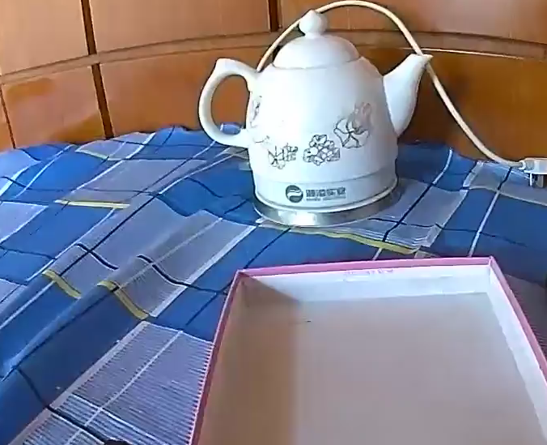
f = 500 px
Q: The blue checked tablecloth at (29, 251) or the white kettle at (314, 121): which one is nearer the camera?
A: The white kettle
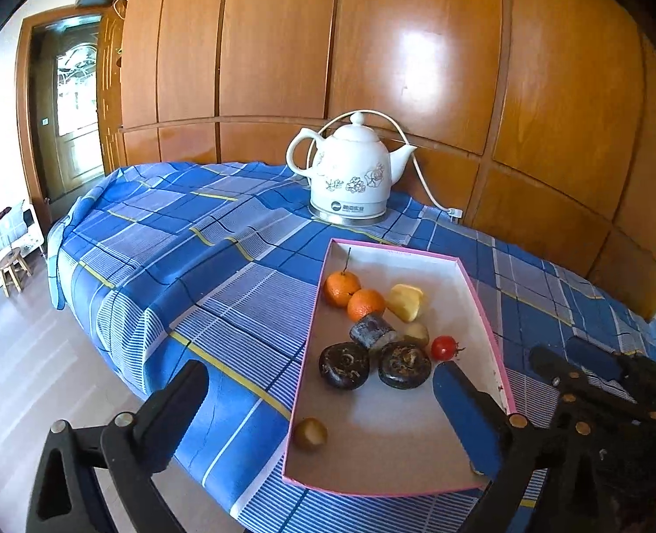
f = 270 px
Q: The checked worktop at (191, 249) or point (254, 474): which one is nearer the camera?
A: Point (254, 474)
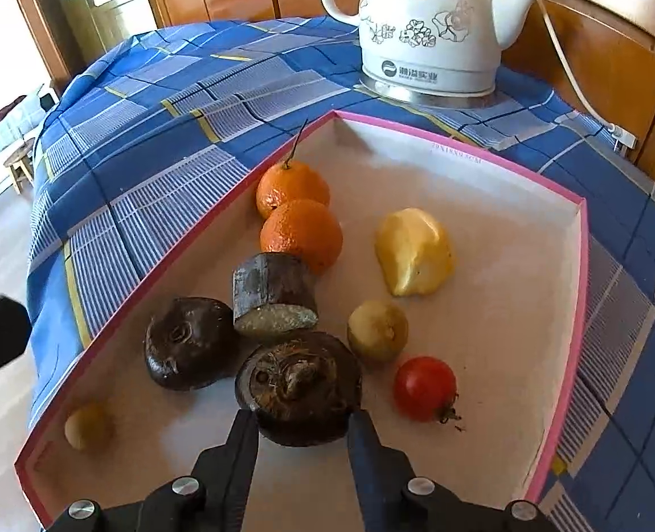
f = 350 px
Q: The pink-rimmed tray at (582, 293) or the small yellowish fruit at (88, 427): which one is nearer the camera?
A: The small yellowish fruit
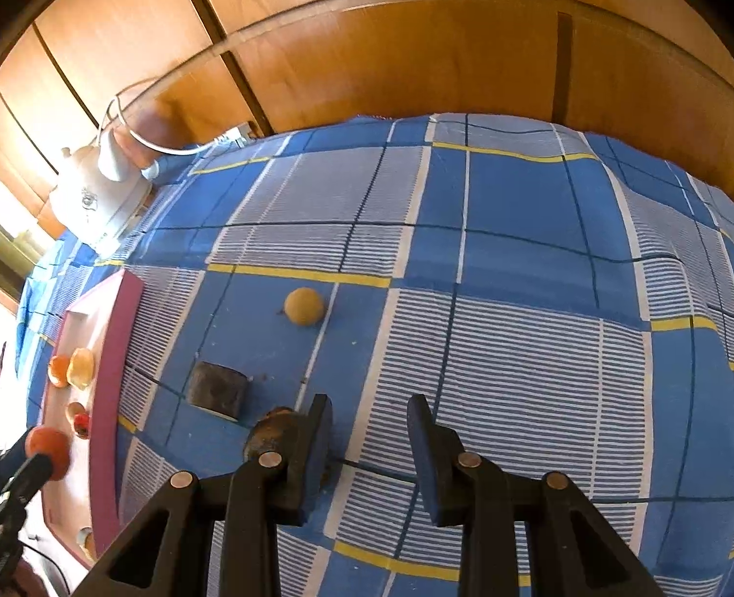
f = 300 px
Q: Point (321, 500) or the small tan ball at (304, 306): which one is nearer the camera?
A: Point (321, 500)
